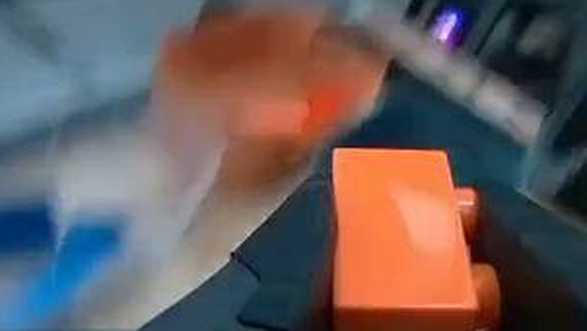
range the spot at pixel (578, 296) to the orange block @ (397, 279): 27 millimetres
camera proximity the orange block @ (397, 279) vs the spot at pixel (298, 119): The orange block @ (397, 279)
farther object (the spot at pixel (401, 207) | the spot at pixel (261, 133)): The spot at pixel (261, 133)
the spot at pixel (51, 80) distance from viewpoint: 1801 millimetres
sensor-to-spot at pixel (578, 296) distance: 64 millimetres
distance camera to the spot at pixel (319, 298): 74 millimetres
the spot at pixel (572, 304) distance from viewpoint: 65 millimetres
